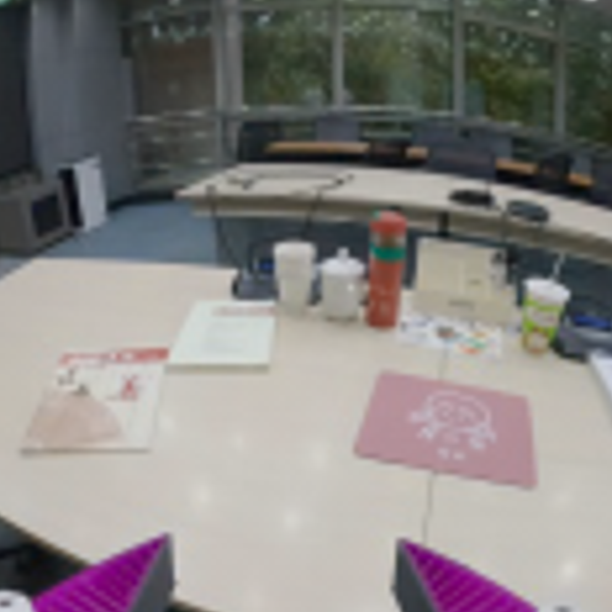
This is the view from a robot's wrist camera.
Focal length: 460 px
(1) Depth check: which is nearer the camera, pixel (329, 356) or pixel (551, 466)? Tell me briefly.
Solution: Pixel (551, 466) is closest.
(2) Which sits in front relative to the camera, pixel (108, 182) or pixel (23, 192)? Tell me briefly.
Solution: Closer: pixel (23, 192)
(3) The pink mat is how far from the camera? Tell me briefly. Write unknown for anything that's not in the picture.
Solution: Close to 0.635 m.
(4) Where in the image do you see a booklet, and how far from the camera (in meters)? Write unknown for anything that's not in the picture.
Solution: (97, 403), 0.684 m
